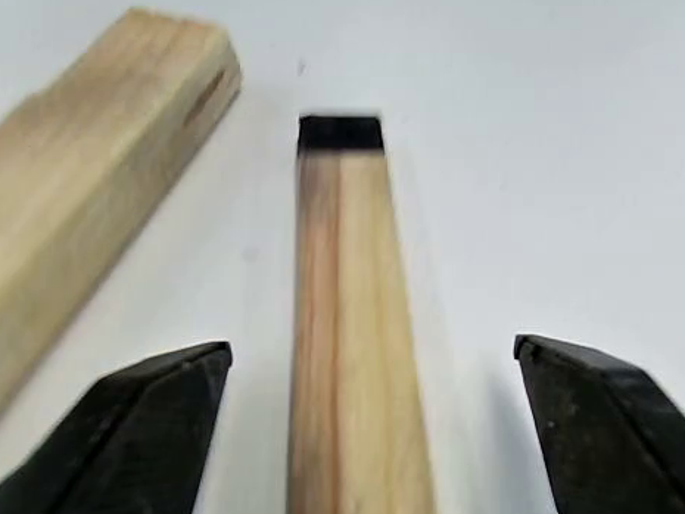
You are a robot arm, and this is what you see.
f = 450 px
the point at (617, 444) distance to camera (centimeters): 6
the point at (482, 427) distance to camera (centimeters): 10
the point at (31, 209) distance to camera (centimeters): 11
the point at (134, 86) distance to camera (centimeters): 14
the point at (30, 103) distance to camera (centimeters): 14
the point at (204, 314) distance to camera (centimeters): 13
